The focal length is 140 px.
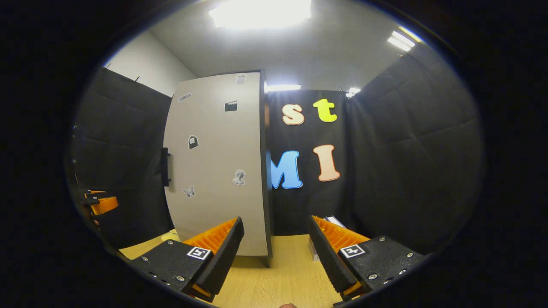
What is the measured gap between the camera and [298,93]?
1.215m

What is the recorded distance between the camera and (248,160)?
39.5 cm

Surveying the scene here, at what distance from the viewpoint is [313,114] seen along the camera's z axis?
1117mm

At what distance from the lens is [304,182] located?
3.129 feet

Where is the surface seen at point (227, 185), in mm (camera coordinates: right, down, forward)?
(-138, 93, 381)

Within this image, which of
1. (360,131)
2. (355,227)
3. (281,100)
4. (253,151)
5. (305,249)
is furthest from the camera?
(281,100)

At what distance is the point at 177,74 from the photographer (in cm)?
163.8

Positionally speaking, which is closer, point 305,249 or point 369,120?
point 305,249

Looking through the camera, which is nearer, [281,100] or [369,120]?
[369,120]

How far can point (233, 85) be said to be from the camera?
0.420 meters

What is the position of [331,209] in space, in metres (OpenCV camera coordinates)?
(0.418, 0.435, 0.885)

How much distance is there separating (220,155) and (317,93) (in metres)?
1.242

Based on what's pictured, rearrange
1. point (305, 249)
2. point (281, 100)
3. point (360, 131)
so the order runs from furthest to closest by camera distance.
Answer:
point (281, 100) > point (360, 131) > point (305, 249)

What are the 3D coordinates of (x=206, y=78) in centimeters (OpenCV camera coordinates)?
(-27.3, -36.0, 41.7)

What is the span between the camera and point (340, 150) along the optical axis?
99.1cm

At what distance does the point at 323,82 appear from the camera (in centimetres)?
233.1

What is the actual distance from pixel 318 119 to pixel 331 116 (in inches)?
5.44

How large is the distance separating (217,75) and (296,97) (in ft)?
3.070

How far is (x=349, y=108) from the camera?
1071 millimetres

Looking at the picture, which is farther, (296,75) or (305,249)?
(296,75)

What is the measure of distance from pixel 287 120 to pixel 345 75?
2.111m

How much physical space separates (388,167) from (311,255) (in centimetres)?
71.0

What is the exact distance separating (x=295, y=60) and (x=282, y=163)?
2122 mm
